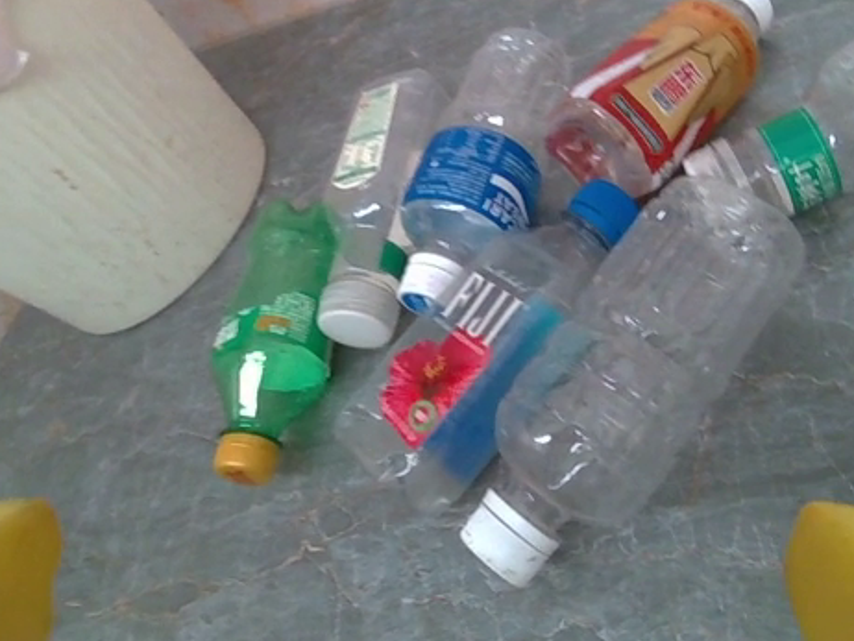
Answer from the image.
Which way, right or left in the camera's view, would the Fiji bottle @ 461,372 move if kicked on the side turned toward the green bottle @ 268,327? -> right
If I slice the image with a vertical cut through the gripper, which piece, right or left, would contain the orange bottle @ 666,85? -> right
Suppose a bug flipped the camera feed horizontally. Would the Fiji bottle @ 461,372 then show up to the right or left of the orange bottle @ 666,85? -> right
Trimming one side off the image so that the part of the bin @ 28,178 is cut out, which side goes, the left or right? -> left
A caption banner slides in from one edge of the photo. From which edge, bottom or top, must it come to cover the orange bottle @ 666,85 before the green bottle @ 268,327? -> top
